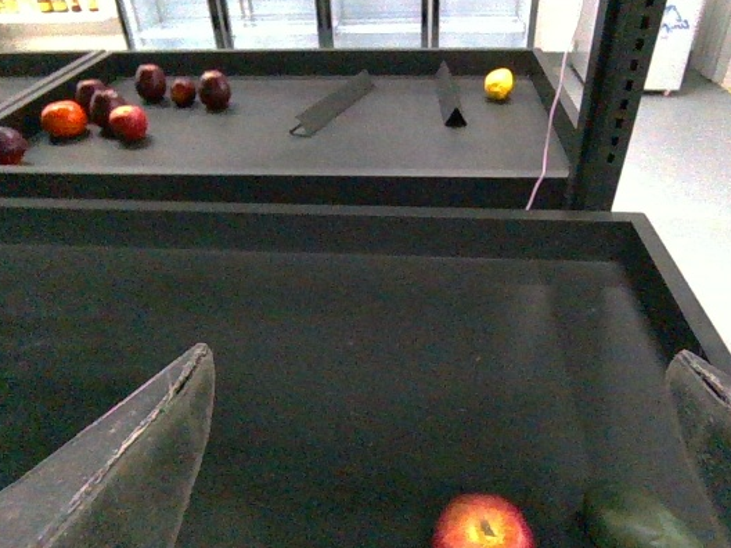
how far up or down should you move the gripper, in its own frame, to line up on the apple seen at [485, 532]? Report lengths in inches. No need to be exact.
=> 13 inches down.
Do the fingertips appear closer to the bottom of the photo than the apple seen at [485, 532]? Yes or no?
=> No.
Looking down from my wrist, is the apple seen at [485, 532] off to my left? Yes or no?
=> No.
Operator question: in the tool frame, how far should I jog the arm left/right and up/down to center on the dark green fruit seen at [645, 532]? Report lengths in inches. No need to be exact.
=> 7 inches to the right; 13 inches down.
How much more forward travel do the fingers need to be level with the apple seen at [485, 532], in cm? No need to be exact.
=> Roughly 17 centimetres.
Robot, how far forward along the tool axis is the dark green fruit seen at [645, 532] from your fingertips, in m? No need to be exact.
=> Roughly 0.18 metres.
